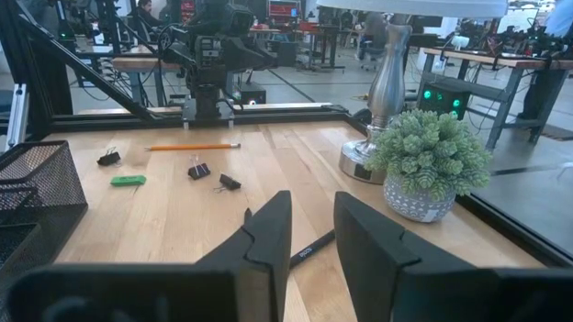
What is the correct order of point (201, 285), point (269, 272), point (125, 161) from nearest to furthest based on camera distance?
1. point (201, 285)
2. point (269, 272)
3. point (125, 161)

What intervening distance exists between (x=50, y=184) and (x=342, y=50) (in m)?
5.089

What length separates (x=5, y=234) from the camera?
284mm

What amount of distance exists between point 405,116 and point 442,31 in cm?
370.1

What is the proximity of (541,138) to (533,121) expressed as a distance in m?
0.357

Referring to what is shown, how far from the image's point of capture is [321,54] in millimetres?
4702

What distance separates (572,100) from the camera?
402.7cm

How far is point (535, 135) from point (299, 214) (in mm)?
3851

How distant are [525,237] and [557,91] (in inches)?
146.96

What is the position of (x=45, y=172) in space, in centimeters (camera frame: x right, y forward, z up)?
(-29.3, 35.4, -1.3)

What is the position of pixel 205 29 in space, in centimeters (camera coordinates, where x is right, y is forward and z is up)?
(-16.1, 58.6, 26.0)

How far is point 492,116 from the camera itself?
3308 millimetres

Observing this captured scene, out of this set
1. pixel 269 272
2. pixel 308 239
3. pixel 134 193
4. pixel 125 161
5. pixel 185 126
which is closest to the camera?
pixel 269 272

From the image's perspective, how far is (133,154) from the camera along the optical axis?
582 mm

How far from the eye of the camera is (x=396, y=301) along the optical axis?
0.059 meters

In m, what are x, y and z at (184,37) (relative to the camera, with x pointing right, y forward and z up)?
(-0.214, 0.617, 0.259)

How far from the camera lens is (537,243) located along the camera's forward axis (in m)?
0.357

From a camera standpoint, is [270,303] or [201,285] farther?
[270,303]

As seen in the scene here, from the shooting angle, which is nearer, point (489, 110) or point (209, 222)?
point (209, 222)

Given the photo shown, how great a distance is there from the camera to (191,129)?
0.734 metres

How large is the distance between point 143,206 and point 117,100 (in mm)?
392

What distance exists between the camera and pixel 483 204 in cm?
43.0

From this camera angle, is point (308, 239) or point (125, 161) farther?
point (125, 161)
